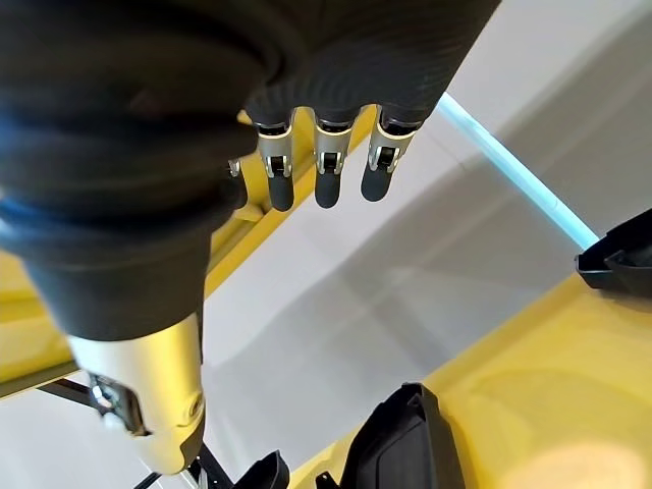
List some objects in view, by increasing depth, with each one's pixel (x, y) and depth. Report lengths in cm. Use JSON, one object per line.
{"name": "black plastic part", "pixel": [375, 184], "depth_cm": 16.4}
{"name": "black plastic part", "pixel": [327, 185], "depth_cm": 17.9}
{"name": "black plastic part", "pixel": [281, 193], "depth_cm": 18.2}
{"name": "black plastic part", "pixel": [67, 389], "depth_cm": 50.3}

